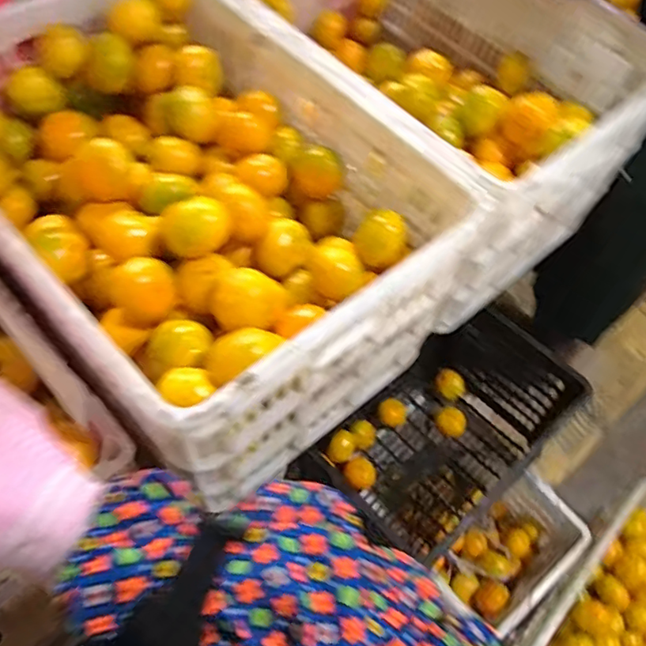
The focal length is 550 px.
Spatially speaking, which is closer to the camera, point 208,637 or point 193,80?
point 208,637

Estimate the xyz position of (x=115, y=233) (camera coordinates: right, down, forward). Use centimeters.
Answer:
(-21.9, -9.2, 59.0)

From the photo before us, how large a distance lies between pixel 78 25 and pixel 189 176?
0.241 metres

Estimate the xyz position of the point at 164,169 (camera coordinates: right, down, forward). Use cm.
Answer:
(-20.6, -19.6, 73.6)

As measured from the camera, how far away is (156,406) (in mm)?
436

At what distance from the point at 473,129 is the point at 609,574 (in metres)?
0.948

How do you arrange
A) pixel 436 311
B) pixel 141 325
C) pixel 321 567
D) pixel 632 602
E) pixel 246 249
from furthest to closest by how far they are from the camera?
pixel 632 602
pixel 436 311
pixel 246 249
pixel 141 325
pixel 321 567

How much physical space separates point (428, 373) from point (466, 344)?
0.385 feet

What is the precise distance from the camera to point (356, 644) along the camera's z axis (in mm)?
255

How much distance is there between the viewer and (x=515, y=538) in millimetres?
1256

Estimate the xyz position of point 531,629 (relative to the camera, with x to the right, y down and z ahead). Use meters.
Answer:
(0.421, 0.619, 1.062)

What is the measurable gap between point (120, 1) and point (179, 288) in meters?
0.435

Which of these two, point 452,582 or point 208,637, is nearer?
point 208,637

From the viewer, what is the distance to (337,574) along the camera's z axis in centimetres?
27.5

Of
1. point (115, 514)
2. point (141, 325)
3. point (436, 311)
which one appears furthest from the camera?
point (436, 311)

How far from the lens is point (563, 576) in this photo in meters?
1.105

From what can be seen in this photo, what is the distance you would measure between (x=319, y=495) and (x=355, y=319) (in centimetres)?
22.3

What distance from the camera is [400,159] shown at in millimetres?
687

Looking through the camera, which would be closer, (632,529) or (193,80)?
(193,80)

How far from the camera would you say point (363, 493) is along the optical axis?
3.864 feet

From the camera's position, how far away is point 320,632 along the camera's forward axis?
0.853 ft

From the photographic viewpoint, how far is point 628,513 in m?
1.147

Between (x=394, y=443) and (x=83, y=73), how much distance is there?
92.7cm
